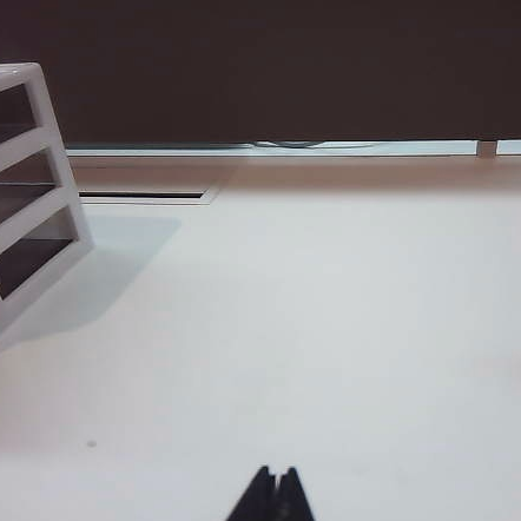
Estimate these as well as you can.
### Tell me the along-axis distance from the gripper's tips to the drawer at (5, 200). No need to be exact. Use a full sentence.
Along where the gripper points, the separation between its tips and the drawer at (5, 200) is 31 cm.

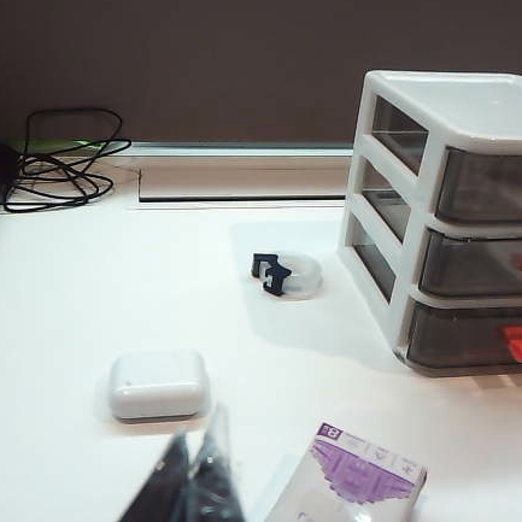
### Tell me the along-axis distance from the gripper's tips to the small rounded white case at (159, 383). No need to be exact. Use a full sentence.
Along where the gripper points, the separation between its tips and the small rounded white case is 16 cm.

